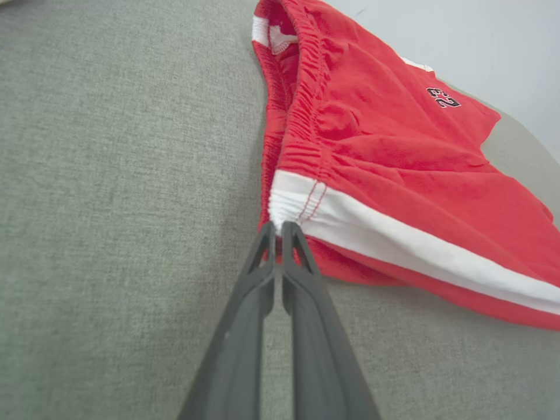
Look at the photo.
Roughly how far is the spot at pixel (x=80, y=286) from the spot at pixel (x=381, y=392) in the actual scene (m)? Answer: It comes to 0.136 meters.
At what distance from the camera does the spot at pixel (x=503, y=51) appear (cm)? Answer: It's about 61.8 centimeters away.
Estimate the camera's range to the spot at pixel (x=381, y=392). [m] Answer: I'd estimate 0.134 meters.
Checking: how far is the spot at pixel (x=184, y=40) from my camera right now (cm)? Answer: Approximately 17.8 centimeters.
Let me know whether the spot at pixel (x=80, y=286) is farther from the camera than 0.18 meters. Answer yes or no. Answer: No
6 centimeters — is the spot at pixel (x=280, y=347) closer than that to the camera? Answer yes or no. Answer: No
